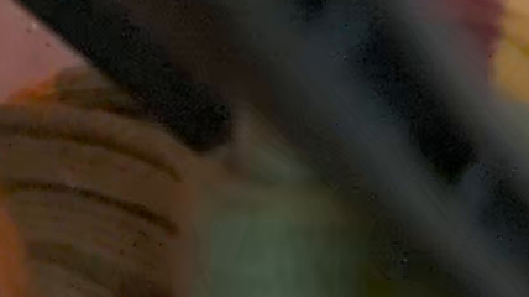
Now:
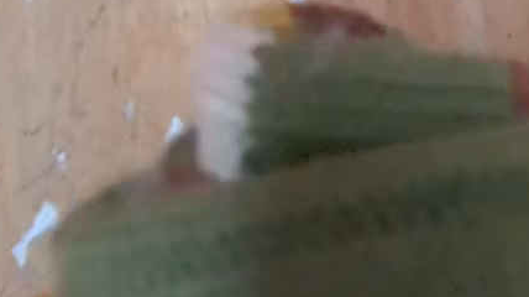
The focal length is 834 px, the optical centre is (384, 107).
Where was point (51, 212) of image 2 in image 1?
out of view
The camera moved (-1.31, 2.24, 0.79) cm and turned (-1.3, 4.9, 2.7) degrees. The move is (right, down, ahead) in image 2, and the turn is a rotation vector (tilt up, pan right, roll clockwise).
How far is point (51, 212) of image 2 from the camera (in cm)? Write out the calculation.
Same point in image 1: out of view, so can't triangulate
Depth by eye ≈ 14.4 cm
